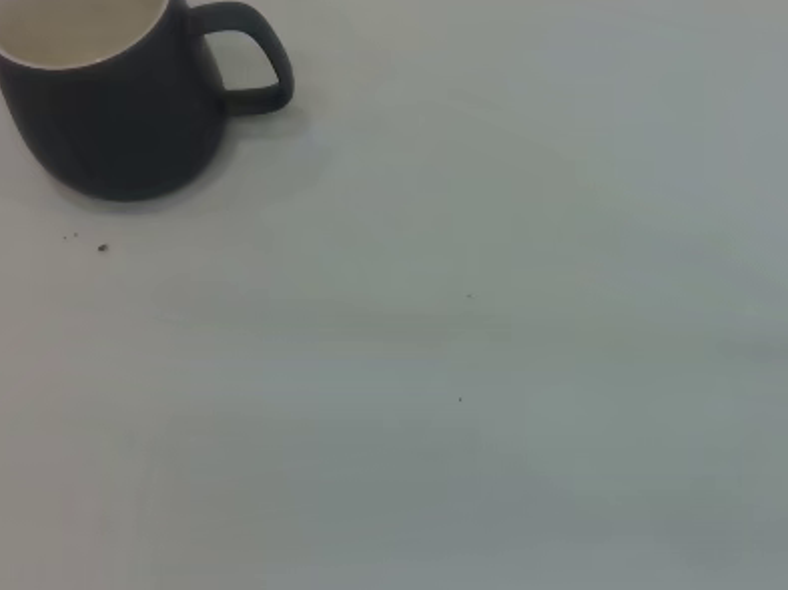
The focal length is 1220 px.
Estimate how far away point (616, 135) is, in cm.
58.5
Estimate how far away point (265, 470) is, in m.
0.506
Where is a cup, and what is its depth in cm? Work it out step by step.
Location: (119, 101)
Endpoints: (23, 138), (187, 6)
Apparent span = sqrt((187 - 23)^2 + (138 - 6)^2) = 211 px
Actual span ≈ 9.7 cm
Distance from the camera = focal length * actual span / apparent span = 1220 * 9.7 / 211 = 56.1 cm
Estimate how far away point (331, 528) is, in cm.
49.4
